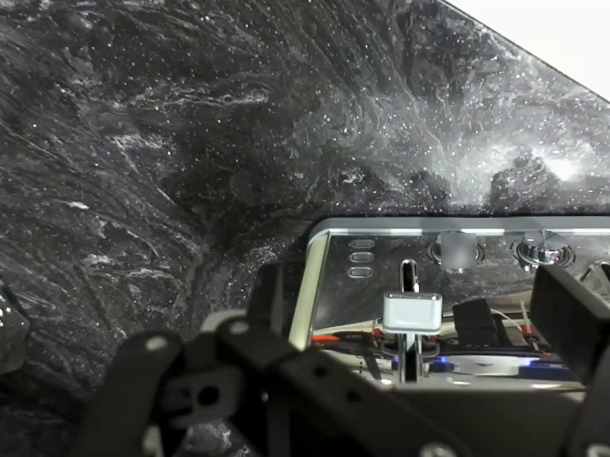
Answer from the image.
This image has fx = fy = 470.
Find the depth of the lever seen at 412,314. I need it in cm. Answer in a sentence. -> It's 25.6 cm away.
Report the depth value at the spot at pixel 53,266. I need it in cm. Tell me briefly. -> Approximately 44.1 cm.
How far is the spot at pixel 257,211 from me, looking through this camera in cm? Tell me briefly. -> Approximately 37.7 cm.
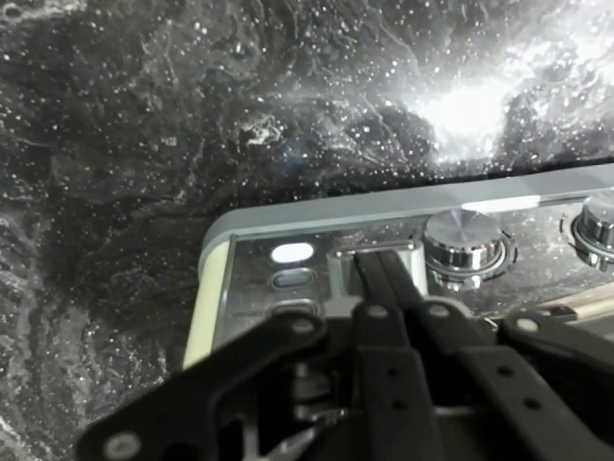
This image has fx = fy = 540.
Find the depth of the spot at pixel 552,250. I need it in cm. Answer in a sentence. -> It's 21.0 cm away.
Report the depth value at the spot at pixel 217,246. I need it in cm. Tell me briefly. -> Approximately 22.2 cm.
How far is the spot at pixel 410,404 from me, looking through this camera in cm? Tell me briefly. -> Approximately 8.9 cm.
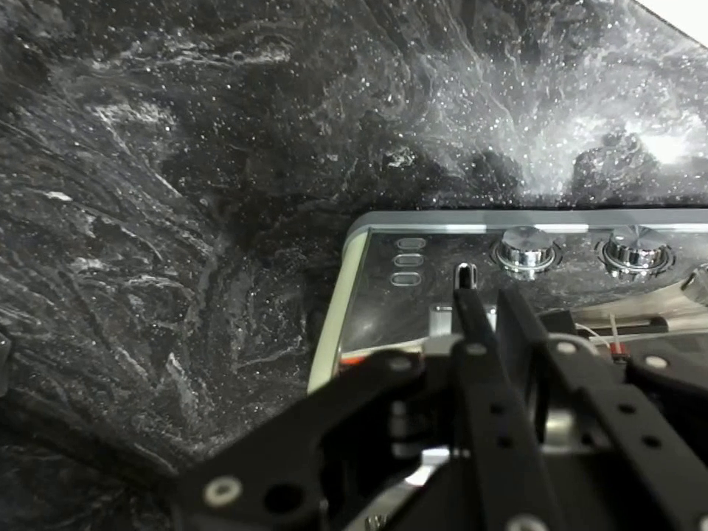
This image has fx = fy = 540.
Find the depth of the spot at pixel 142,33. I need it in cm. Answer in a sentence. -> It's 31.1 cm away.
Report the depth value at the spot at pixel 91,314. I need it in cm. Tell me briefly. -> Approximately 43.5 cm.
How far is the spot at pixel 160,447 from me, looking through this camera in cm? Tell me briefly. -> Approximately 51.9 cm.
